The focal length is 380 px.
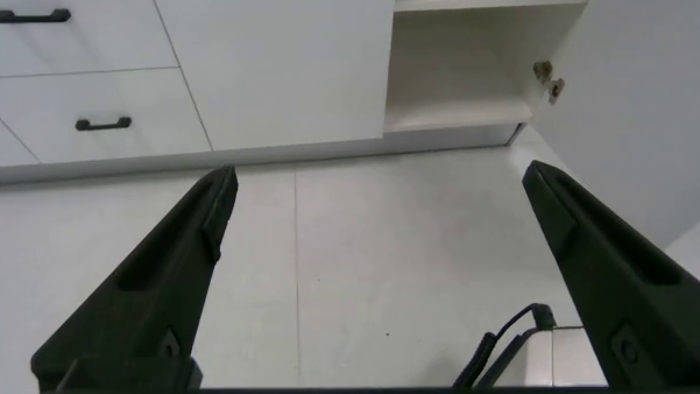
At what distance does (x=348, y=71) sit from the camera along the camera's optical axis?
73.3 cm

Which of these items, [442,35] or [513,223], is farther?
[442,35]

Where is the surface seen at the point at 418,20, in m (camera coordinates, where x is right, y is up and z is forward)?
(0.211, 0.541, 1.162)

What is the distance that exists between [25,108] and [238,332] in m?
0.573

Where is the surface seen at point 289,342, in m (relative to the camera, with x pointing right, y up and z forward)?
(-0.108, -0.261, 0.683)

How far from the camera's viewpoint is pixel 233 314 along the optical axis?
71.4 centimetres

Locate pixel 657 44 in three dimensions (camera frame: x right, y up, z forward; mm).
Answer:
(486, 240, 587)

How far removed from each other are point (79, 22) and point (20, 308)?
53.5 centimetres

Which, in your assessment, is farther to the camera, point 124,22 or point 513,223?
point 513,223

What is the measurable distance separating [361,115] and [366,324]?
1.400ft

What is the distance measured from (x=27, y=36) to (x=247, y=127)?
372mm

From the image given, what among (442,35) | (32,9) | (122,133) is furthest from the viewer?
(442,35)

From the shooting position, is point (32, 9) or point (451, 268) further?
point (451, 268)

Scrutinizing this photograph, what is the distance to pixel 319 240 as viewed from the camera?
817 millimetres

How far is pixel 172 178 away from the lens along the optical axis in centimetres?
92.3

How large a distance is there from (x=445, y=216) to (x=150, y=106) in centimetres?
65.0

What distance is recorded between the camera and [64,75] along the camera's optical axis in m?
0.670

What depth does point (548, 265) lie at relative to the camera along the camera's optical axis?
78.2 cm

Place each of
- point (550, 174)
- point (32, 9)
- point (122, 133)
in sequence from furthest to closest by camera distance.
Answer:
point (122, 133) > point (32, 9) > point (550, 174)

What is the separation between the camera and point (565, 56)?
0.765 metres

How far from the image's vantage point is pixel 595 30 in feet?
2.252

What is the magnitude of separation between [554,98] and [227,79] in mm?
678

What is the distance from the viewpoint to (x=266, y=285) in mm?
752
